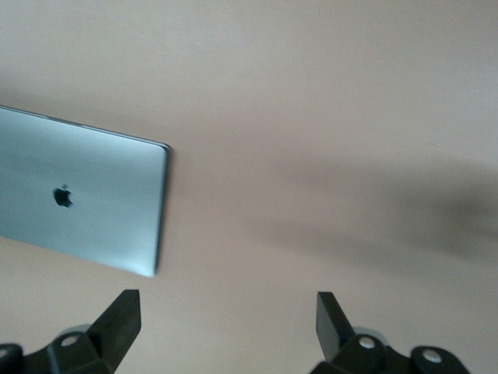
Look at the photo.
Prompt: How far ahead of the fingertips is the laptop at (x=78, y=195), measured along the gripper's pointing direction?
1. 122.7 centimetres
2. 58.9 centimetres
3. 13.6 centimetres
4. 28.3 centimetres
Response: 4.

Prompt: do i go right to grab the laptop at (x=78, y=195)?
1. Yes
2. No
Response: 2.

